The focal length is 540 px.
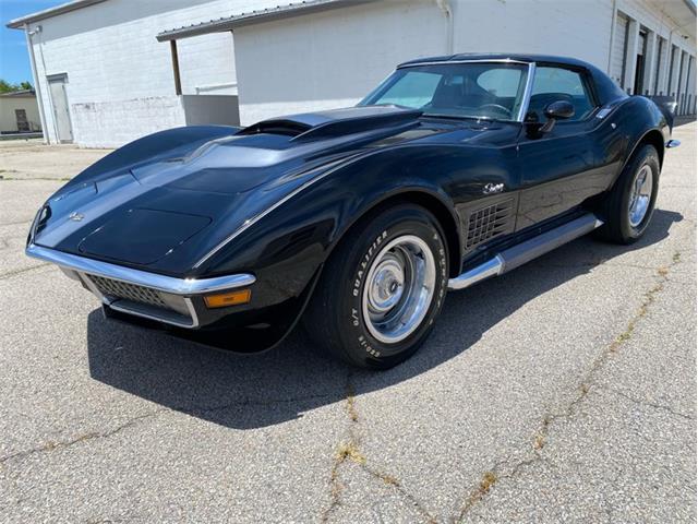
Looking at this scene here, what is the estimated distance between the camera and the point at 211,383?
2391 mm

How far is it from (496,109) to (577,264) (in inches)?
56.4

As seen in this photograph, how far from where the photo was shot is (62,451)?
6.40ft

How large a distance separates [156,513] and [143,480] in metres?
0.17

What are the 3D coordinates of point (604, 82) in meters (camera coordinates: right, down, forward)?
(1.97, -1.38, 4.16)

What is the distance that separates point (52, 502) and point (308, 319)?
1059 mm

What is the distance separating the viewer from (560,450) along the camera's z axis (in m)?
1.92

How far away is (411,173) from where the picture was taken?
2.36 meters

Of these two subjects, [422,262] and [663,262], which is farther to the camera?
[663,262]

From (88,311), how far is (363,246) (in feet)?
6.36

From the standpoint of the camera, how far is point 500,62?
346 centimetres

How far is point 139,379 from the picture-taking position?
7.97 feet

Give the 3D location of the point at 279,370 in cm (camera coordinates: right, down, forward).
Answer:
(-32, 50, 249)

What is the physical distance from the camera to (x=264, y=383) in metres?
2.38

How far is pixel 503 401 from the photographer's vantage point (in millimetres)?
2225

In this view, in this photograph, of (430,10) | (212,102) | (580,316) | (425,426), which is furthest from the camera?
(212,102)

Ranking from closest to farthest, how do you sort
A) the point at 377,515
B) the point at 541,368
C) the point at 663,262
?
the point at 377,515, the point at 541,368, the point at 663,262

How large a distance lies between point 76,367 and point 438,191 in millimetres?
1896

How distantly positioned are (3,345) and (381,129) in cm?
227

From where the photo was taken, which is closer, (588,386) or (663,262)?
(588,386)

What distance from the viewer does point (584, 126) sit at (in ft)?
12.0

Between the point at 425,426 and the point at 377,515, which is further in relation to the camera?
the point at 425,426

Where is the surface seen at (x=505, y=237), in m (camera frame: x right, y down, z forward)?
(0.88, -0.14, 3.03)
